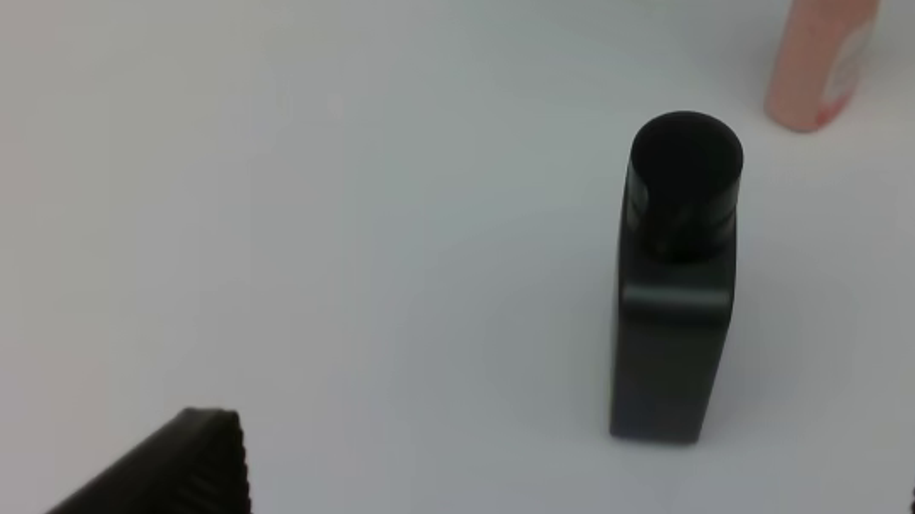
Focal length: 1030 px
Q: Say whether the pink bottle at pixel (832, 16) is less than 0.15 m from the pincer tips. Yes or no?
A: no
Q: left or right to line up w/ the pump bottle at pixel (677, 296)?
A: right
Q: How far forward is the pump bottle at pixel (677, 296), measured from the fingertips along where the gripper points?
A: 0.154 m
